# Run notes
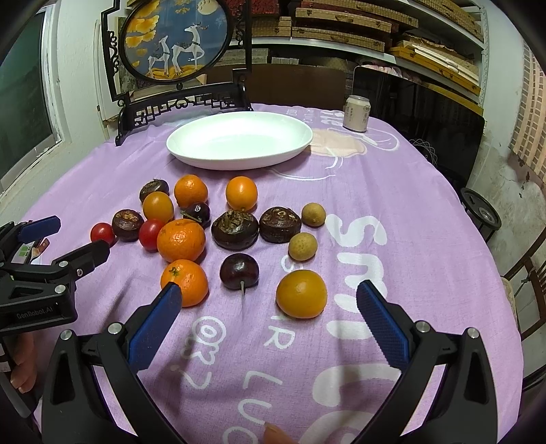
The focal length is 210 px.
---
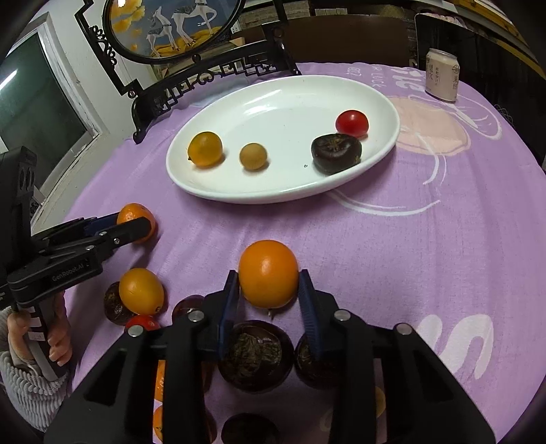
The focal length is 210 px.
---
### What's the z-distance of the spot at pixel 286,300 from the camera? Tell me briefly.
The depth is 11.1 centimetres.

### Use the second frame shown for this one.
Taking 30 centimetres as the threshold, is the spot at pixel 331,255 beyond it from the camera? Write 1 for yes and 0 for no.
0

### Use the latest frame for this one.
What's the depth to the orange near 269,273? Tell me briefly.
10.7 centimetres.

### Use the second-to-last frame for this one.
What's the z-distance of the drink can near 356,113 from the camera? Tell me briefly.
Roughly 43.5 centimetres from the viewpoint.

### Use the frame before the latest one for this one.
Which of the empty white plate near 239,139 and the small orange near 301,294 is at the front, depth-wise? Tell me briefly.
The small orange is closer.

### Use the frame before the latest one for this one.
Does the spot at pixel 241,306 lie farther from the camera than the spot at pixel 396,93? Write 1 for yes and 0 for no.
0

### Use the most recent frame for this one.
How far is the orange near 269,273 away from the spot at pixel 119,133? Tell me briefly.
141.0 centimetres or so.

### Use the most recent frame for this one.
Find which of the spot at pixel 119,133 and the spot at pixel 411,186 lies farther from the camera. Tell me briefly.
The farther one is the spot at pixel 119,133.

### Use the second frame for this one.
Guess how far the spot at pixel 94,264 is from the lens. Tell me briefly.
Around 10.2 centimetres.

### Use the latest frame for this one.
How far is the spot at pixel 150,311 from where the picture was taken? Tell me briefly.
The spot at pixel 150,311 sits about 12.4 centimetres away.

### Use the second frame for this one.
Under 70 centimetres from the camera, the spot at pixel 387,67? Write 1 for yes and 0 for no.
1

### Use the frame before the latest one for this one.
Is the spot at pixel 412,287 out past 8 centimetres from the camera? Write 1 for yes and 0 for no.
1

